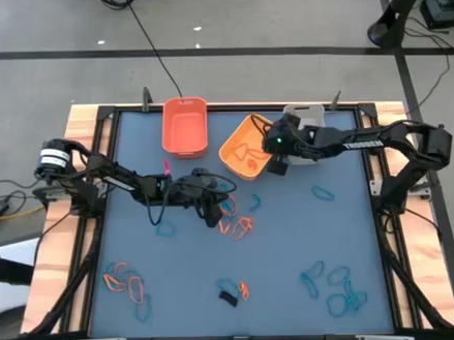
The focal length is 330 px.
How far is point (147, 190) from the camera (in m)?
0.83
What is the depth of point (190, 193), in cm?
82.7
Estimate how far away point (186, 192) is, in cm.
82.4
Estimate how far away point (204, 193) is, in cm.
91.5
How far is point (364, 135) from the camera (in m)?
0.75
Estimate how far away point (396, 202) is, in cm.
90.9
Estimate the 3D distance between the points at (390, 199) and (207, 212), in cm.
50.9
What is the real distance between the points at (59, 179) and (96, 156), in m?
0.09
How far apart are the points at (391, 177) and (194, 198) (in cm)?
55.2
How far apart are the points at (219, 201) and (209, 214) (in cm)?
8.7
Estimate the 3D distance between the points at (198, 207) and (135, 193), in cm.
19.7
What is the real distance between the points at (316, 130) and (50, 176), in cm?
62.3
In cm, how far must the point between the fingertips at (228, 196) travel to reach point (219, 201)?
3.9
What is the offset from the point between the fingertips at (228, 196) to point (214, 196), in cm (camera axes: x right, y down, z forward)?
-3.8, -0.8, -6.4
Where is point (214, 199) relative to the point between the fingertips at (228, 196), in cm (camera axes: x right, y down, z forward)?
-3.7, 0.0, -7.2
